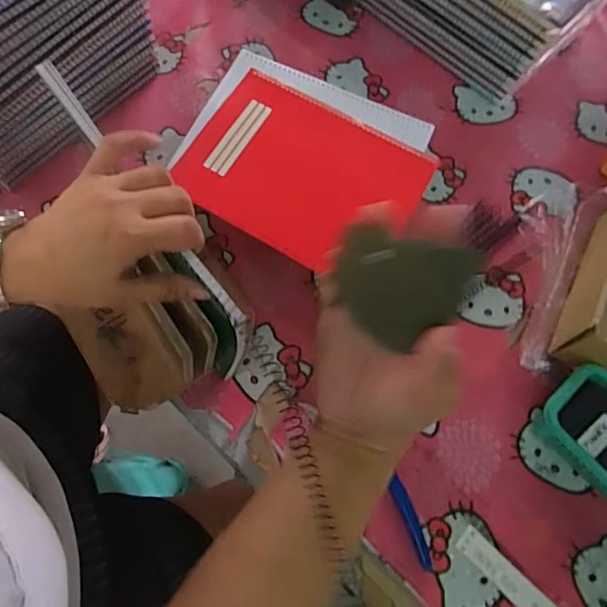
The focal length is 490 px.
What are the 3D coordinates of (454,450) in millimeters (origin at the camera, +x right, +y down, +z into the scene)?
(137, 140, 514)

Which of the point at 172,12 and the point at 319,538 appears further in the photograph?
the point at 172,12

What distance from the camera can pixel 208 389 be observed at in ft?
1.588

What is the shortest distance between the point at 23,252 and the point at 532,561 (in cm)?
50.5

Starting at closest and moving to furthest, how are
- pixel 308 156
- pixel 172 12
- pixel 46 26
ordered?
1. pixel 46 26
2. pixel 308 156
3. pixel 172 12

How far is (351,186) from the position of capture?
21.96 inches

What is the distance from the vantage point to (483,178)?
63.9cm

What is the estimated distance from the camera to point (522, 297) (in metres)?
0.589

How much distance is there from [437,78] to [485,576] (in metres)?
0.574

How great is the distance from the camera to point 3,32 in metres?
0.392

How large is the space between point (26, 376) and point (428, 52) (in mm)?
643

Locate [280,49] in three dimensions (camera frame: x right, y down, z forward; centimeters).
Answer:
(-3.7, -33.9, 65.2)

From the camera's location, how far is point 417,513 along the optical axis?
19.22 inches

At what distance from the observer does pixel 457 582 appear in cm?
47.3

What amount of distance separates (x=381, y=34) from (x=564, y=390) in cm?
50.1

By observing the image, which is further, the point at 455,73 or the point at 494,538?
the point at 455,73

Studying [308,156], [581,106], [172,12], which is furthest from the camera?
[581,106]

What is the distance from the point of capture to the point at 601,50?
2.441 feet

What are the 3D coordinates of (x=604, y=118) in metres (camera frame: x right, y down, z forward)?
(0.368, -0.237, 0.697)

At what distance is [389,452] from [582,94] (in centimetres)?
61.3

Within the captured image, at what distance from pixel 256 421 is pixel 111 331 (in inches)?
6.68

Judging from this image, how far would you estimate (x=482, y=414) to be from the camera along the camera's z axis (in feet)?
1.757
